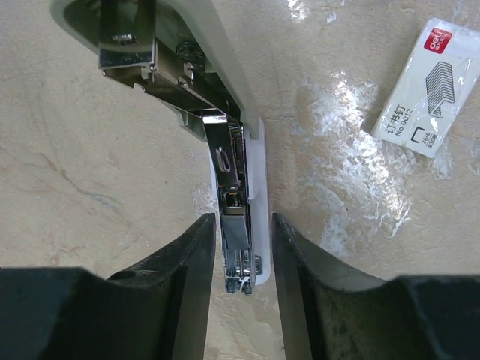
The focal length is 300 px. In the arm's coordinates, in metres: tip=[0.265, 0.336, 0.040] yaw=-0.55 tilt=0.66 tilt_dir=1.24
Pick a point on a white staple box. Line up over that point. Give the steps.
White staple box: at (427, 86)
Going straight down, the gripper lands at: (243, 220)
Gap right in the image ≈ 0.082 m
Gap up in the image ≈ 0.063 m
Image right, in the arm's axes = (cos(yaw), sin(yaw)) = (cos(-0.55), sin(-0.55)) = (0.853, -0.523)
Image up, in the arm's axes = (-sin(yaw), cos(yaw)) = (0.523, 0.853)
Move = gap right × image right + gap up × image up = 0.082 × (0.853, -0.523) + 0.063 × (0.523, 0.853) = (0.103, 0.011) m
New position = tip + move = (0.265, 0.336) + (0.103, 0.011) = (0.368, 0.347) m
Length of the move = √(0.103² + 0.011²) = 0.104 m
Lined up before moving (within 0.02 m)? 0.104 ≥ 0.02, so no
